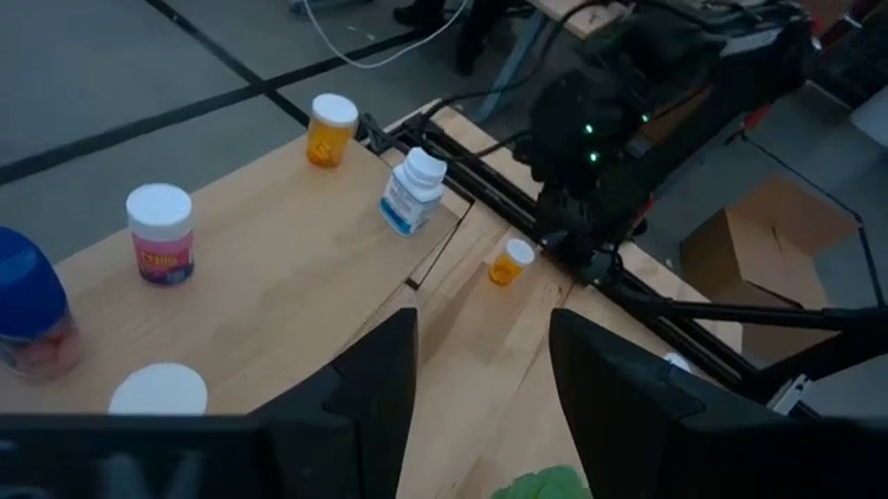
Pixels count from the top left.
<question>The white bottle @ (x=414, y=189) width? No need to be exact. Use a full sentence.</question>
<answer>A gripper closing on the white bottle @ (x=414, y=189) needs an opening of about 2 in.</answer>
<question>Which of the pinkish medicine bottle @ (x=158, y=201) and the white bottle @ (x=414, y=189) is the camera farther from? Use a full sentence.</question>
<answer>Comparing the white bottle @ (x=414, y=189) and the pinkish medicine bottle @ (x=158, y=201), the more distant object is the white bottle.</answer>
